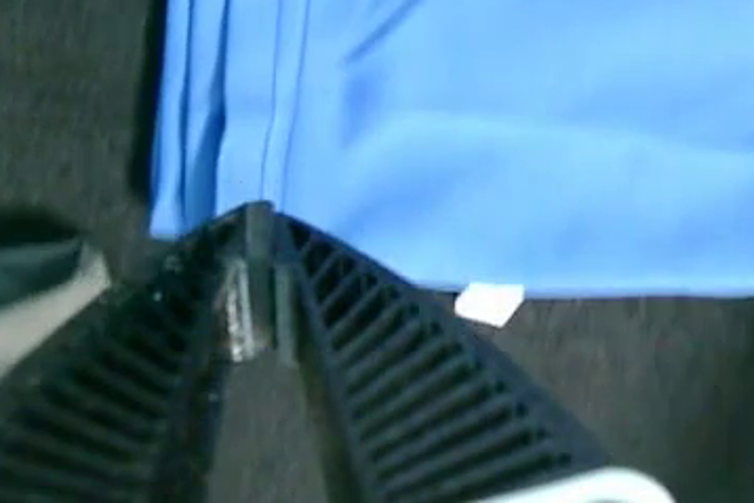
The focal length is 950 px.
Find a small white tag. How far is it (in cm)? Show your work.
Location: (487, 304)
Endpoints: (455, 302), (518, 307)
Apparent size = √((518 - 455)² + (307 - 302)²) = 63 px
Physical size ≈ 1.6 cm
Distance = focal length × physical size / apparent size = 950 × 1.6 / 63 = 24.1 cm
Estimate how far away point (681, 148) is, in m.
0.235
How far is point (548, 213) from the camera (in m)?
0.236
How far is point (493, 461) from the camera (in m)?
0.087
